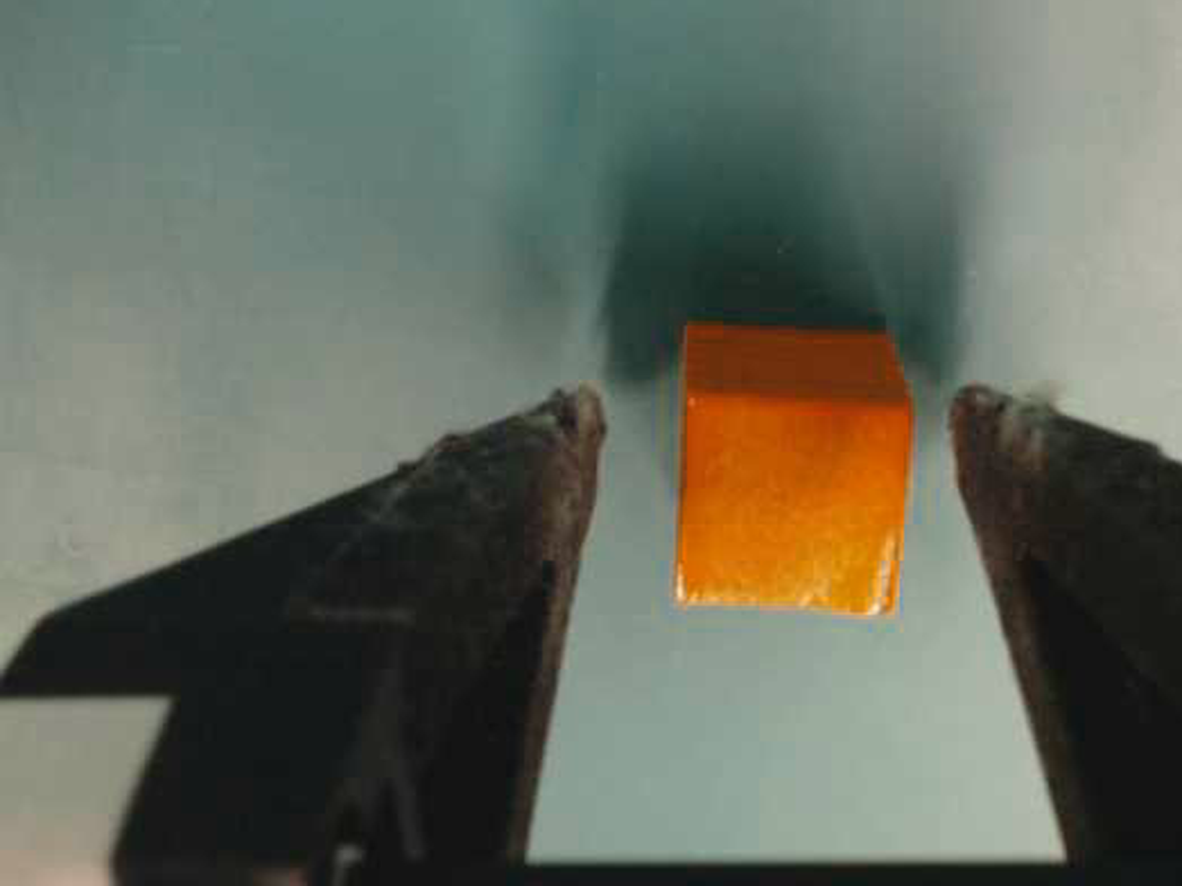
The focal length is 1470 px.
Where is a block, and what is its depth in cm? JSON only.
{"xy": [794, 466], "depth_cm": 15.6}
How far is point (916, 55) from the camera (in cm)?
16.8
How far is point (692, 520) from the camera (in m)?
0.16
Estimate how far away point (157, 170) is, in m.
0.17
